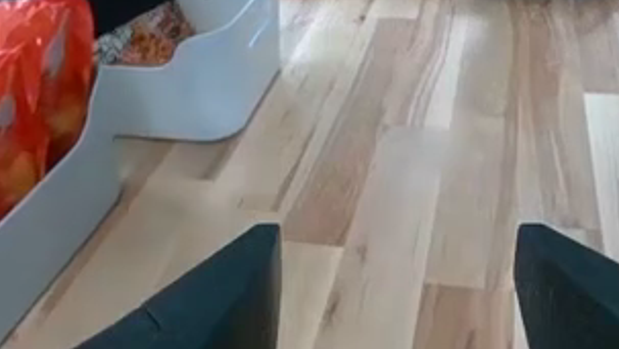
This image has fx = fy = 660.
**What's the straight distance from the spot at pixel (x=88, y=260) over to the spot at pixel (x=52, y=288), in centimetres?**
approx 2.4 cm

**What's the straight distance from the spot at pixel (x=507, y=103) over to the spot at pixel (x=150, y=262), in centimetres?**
approx 25.6 cm

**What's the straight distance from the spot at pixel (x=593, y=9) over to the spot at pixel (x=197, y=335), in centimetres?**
approx 57.0 cm

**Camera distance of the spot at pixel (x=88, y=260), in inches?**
Depth: 14.4 in.

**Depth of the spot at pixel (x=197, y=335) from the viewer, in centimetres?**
Looks like 6.9 cm.

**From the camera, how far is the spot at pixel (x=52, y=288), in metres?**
I'd estimate 0.351 m.

